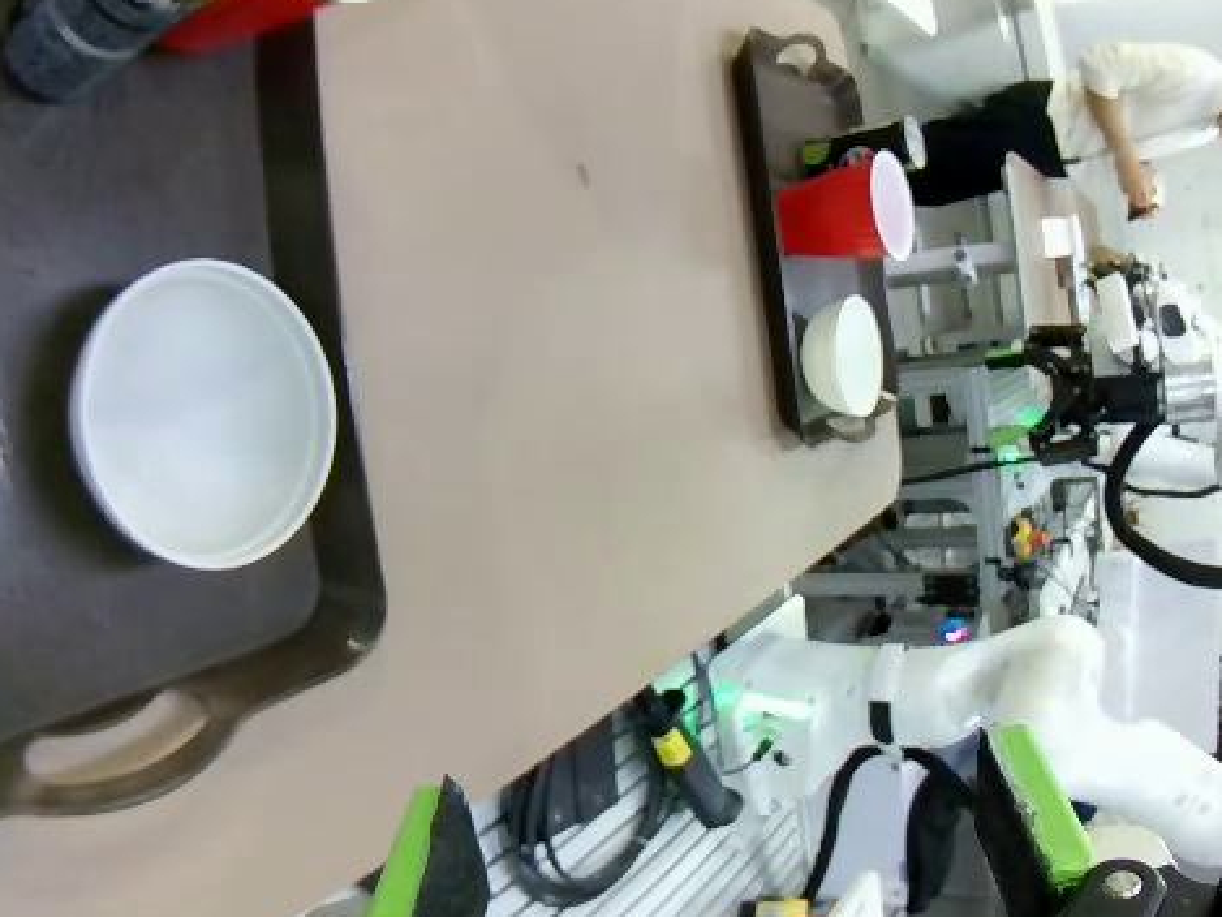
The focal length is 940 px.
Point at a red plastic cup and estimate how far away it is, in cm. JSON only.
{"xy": [845, 214], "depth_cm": 80.7}
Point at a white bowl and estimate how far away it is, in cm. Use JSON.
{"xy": [201, 412], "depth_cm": 36.1}
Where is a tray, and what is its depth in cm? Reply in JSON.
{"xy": [11, 626], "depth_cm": 29.0}
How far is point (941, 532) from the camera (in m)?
2.747
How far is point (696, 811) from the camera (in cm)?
92.1
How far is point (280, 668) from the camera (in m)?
0.388
